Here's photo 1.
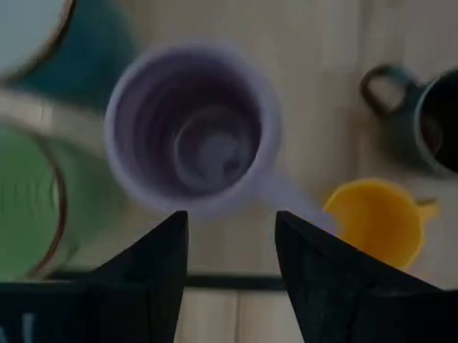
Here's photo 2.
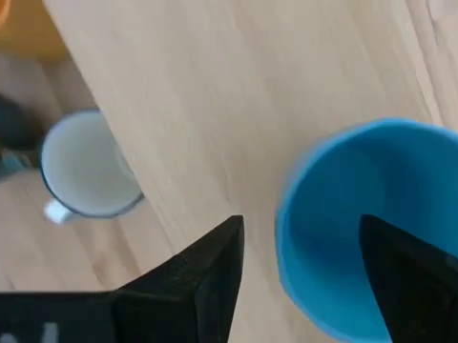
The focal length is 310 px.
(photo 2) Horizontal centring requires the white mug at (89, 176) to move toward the right.
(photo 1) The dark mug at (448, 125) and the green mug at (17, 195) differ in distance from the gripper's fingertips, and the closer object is the green mug.
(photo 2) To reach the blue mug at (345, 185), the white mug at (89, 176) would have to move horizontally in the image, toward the right.
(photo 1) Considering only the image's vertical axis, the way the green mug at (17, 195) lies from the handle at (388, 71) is down.
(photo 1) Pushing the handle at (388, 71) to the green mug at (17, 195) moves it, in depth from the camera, closer
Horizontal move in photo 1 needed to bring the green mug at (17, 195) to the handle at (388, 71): right.
